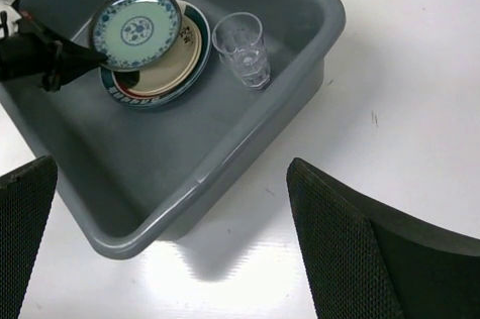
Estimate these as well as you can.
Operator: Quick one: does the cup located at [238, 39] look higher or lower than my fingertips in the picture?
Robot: higher
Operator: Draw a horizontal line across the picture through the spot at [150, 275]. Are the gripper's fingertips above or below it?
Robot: above
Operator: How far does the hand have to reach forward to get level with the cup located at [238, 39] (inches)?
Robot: ~13.2 inches
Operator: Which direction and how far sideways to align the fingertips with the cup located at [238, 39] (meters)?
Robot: right 0.074 meters
